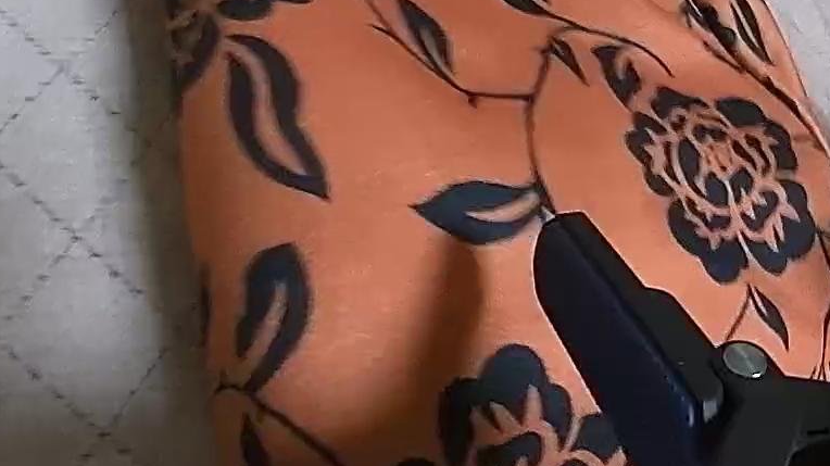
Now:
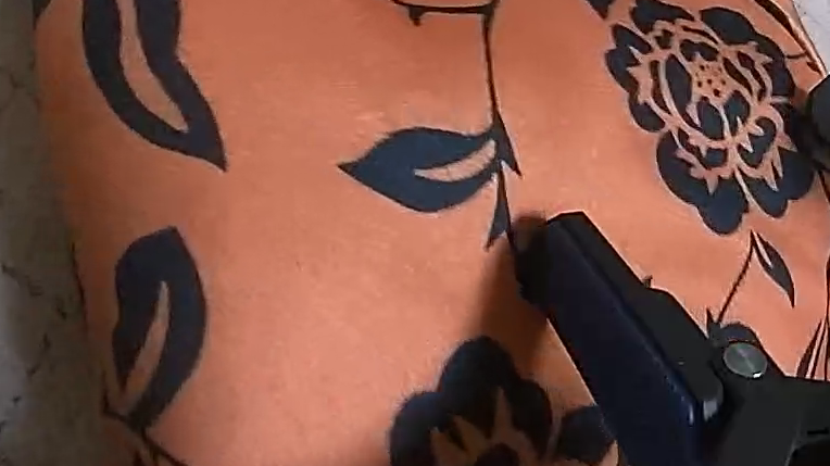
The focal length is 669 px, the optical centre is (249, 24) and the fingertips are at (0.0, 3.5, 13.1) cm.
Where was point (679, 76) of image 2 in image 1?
[689, 154]
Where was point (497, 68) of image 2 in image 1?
[536, 141]
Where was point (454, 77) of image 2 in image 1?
[502, 147]
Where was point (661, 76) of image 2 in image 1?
[673, 154]
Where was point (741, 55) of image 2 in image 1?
[749, 138]
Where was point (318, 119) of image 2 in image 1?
[397, 172]
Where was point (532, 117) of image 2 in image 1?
[564, 179]
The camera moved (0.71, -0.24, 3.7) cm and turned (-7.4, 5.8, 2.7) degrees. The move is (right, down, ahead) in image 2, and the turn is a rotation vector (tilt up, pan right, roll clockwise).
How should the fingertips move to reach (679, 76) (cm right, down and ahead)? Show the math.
In image 1: (689, 154)
Lens distortion: too large to triangulate
Estimated depth ≈ 13.5 cm
Right of the camera ≈ 10.2 cm
Down from the camera ≈ 1.2 cm
Offset = (right, down, depth) − fingertips = (10.2, 1.2, 13.5) − (0.0, 3.5, 13.1) = (10.2, -2.3, 0.4) cm
Would closing now pinch that exact spot? no
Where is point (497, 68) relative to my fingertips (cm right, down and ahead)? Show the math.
In image 1: (536, 141)
Lens distortion: too large to triangulate
Estimated depth ≈ 11.8 cm
Right of the camera ≈ 4.6 cm
Down from the camera ≈ 0.8 cm
Offset = (right, down, depth) − fingertips = (4.6, 0.8, 11.8) − (0.0, 3.5, 13.1) = (4.6, -2.7, -1.3) cm
Would closing now pinch that exact spot? no
